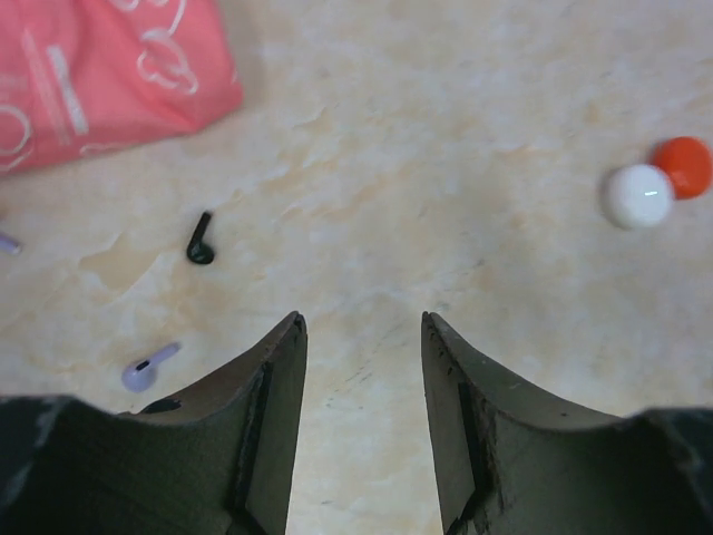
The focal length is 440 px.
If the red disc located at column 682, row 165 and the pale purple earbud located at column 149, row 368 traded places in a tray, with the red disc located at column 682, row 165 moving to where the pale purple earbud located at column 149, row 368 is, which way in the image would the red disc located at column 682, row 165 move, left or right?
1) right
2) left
2) left

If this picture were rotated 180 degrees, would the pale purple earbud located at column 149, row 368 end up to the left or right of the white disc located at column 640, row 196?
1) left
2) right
2) right

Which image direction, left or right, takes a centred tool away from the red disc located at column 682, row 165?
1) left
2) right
1) left

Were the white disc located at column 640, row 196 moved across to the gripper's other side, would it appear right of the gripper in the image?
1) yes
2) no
2) no

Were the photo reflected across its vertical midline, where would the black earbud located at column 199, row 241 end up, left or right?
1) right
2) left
1) right

